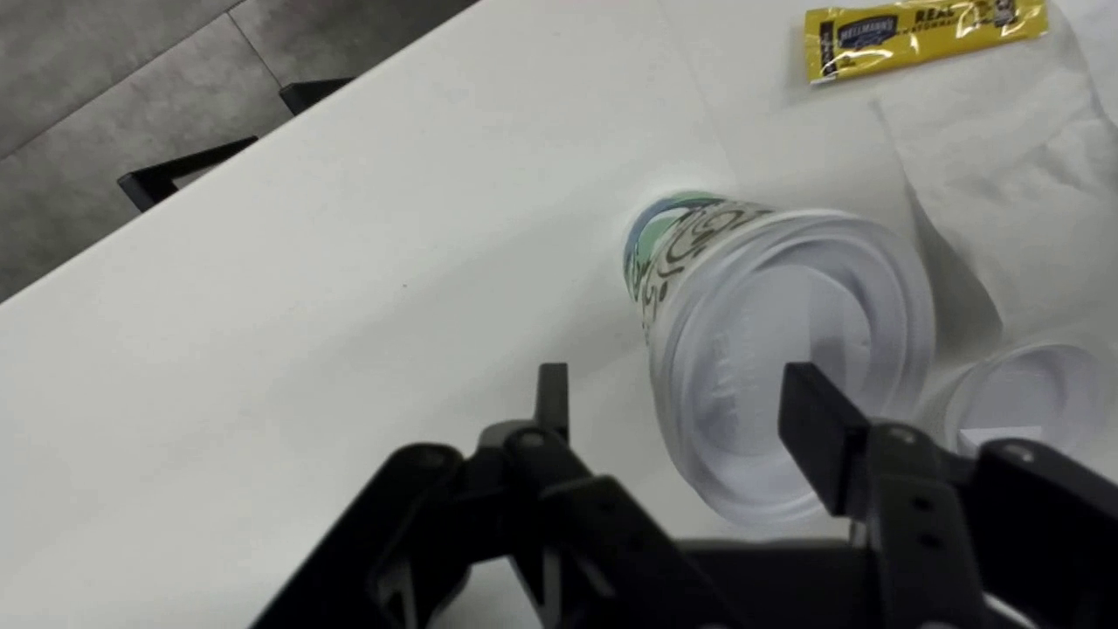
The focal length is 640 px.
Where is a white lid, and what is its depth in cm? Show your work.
Position in the image: (813, 293)
Endpoints: (680, 468), (901, 240)
Size in pixels = √((901 − 680)² + (468 − 240)²) = 318 px
Actual size ≈ 9.4 cm
Distance = focal length × actual size ÷ size in pixels = 640 × 9.4 ÷ 318 = 18.9 cm
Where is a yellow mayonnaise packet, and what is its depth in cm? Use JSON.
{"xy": [902, 33], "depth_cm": 27.2}
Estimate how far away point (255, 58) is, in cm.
105.2
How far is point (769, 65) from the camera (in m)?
0.277
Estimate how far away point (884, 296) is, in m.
0.199
